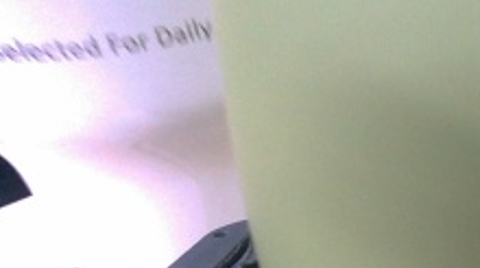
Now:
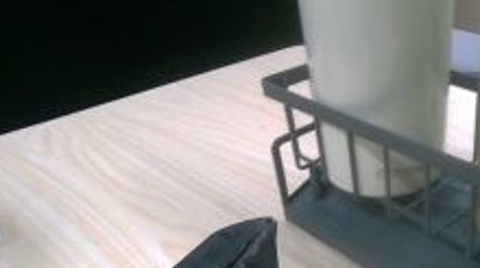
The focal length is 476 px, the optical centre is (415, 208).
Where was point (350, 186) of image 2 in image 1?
out of view
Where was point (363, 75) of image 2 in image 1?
out of view
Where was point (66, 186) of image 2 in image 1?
out of view
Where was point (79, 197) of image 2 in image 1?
out of view
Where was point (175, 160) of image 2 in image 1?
out of view
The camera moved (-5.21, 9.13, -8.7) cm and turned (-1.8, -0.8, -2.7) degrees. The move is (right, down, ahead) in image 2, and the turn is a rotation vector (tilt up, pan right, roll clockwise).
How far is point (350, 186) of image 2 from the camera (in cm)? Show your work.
Match in image 1: out of view, so can't triangulate
Depth: about 27.8 cm
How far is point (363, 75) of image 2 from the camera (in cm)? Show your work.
Match in image 1: out of view, so can't triangulate
Depth: about 23.6 cm
